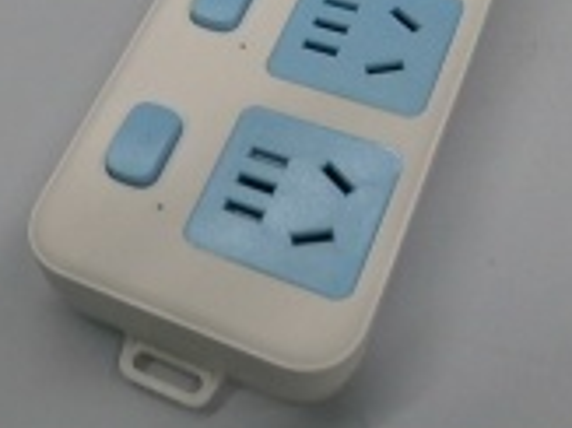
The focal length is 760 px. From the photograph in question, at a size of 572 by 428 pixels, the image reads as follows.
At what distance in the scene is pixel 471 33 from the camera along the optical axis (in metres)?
0.17

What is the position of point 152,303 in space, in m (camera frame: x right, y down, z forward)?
(-0.026, 0.017, 0.142)

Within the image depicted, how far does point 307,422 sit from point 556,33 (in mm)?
119

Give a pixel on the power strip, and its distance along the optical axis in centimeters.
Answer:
[268, 117], 16.0 centimeters

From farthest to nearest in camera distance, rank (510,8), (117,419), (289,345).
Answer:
(510,8)
(117,419)
(289,345)

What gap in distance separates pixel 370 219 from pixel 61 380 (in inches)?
2.98

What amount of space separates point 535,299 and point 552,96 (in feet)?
0.18

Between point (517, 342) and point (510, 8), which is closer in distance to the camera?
point (517, 342)

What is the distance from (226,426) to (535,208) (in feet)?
0.28

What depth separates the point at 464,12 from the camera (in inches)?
6.80

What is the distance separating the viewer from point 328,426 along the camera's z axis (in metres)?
0.16

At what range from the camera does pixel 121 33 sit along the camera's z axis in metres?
0.21

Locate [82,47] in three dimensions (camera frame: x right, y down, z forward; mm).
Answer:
(-56, -46, 205)

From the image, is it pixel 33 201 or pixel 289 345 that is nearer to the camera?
pixel 289 345

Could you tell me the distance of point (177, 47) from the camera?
0.555 feet

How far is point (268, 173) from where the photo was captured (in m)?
0.15

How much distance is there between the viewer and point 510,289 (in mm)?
175

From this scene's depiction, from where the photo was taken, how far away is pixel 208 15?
172 mm
